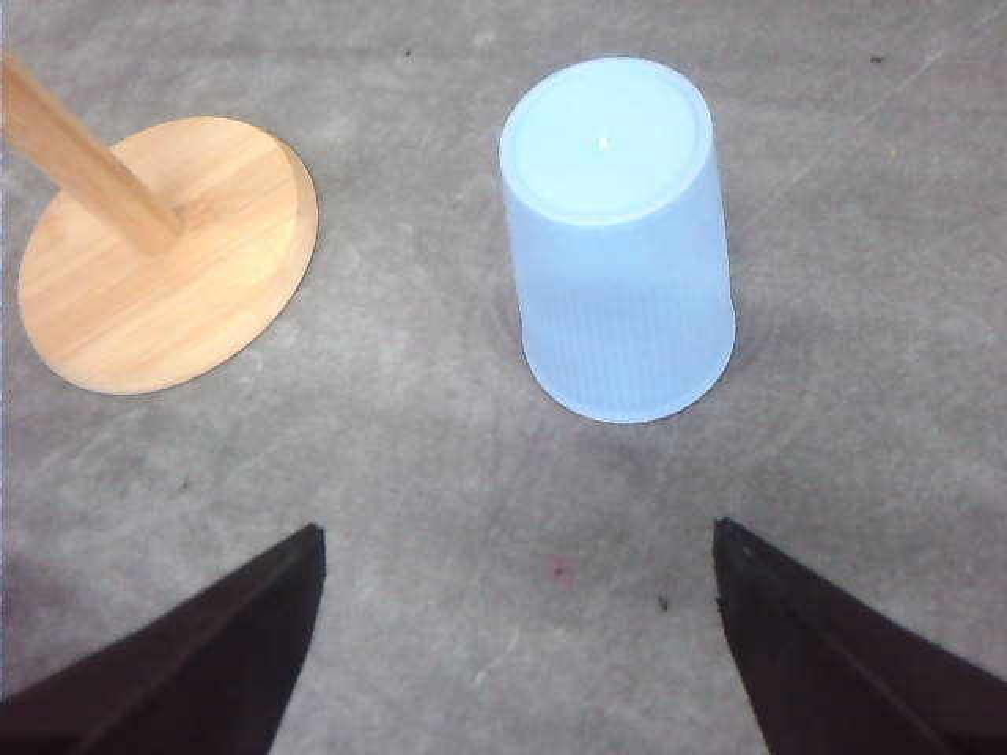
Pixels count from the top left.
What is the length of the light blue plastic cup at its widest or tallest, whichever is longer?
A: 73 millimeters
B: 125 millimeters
B
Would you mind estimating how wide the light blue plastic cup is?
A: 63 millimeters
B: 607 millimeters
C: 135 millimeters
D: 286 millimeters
A
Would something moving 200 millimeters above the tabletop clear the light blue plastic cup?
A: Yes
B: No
A
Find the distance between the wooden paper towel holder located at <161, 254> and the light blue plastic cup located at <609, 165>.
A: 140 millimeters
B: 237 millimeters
B
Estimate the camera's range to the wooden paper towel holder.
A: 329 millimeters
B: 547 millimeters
A
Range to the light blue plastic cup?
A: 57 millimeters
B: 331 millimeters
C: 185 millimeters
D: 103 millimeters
C
